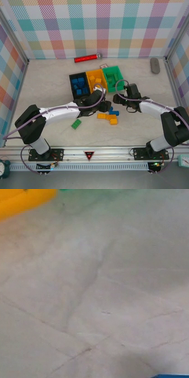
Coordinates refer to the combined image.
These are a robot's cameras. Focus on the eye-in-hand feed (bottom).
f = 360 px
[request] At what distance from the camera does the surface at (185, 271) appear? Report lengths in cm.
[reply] 22.4
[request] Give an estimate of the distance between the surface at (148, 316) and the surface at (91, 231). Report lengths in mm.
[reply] 62
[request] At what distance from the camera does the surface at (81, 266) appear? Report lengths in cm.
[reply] 21.4
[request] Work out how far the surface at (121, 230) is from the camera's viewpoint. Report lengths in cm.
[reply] 22.6
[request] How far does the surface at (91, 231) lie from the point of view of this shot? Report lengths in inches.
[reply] 8.8
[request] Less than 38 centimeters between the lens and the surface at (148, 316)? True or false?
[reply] True
